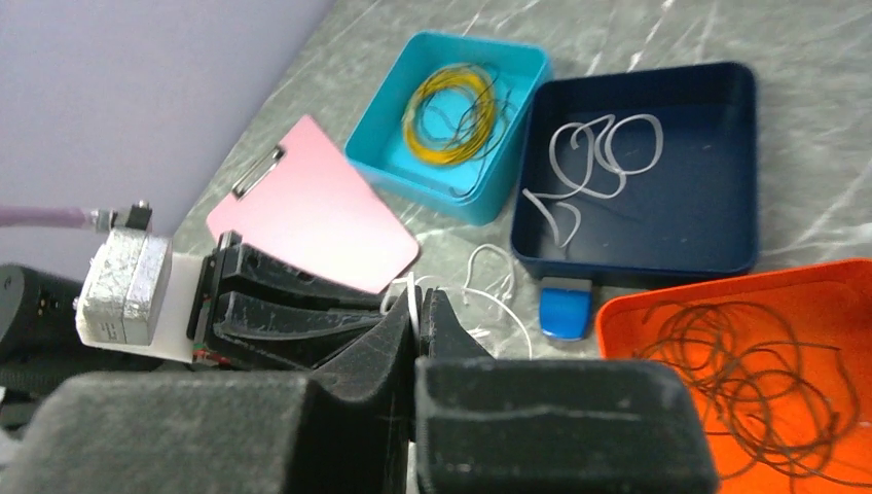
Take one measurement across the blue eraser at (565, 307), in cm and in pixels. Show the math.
True span: about 5.2 cm
Opposite edges: (563, 339), (567, 279)
Apparent span = sqrt((567 - 563)^2 + (339 - 279)^2) = 60 px
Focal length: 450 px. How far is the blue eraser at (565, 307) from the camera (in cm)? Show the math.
Depth = focal length * true span / apparent span = 450 * 5.2 / 60 = 39.0 cm
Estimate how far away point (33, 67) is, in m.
0.50
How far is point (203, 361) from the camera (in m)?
0.23
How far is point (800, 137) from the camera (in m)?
0.37
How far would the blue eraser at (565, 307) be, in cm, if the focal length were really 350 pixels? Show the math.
Depth = focal length * true span / apparent span = 350 * 5.2 / 60 = 30.3 cm
